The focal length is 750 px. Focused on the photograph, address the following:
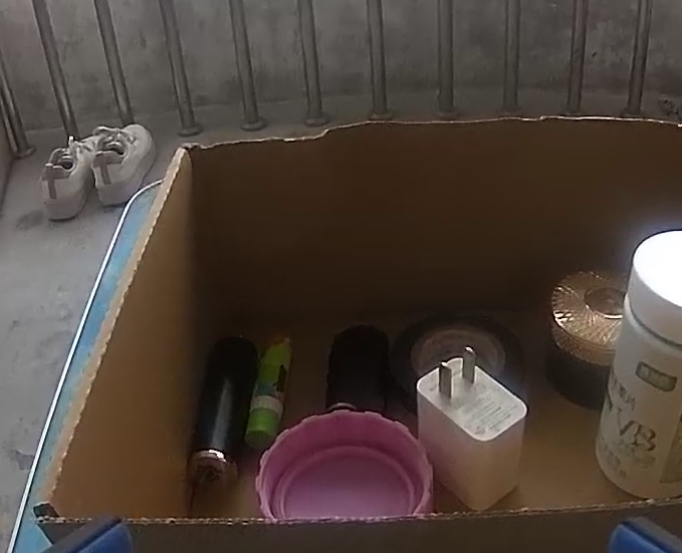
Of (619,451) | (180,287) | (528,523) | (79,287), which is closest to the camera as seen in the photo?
(528,523)

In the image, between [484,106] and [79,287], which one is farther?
[484,106]

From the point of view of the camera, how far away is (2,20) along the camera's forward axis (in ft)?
5.199

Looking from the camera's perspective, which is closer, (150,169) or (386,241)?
(386,241)

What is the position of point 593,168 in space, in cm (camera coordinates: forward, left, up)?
(39.2, -13.5, 6.0)

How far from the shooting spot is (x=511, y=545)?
0.663 feet

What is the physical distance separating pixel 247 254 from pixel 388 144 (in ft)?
0.334

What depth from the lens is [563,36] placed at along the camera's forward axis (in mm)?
1566

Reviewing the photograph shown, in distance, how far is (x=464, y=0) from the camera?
1.538m

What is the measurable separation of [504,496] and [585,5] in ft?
4.782

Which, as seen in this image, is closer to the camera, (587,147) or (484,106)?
(587,147)

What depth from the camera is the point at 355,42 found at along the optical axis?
161.7cm

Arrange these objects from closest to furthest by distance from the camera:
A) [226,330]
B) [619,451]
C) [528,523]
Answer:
[528,523] < [619,451] < [226,330]

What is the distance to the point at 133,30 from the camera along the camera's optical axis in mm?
1611

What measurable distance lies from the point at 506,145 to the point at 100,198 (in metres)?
1.246

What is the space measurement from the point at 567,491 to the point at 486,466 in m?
0.049

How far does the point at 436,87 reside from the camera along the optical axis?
1.670 m

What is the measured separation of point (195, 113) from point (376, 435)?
5.016 feet

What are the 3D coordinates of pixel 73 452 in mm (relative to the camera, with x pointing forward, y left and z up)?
(231, 87, -55)

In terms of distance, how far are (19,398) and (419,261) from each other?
892 millimetres

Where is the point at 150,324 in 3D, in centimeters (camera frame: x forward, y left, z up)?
(31.9, 8.2, -2.0)

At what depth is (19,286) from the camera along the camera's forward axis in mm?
1326

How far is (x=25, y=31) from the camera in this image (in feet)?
5.258
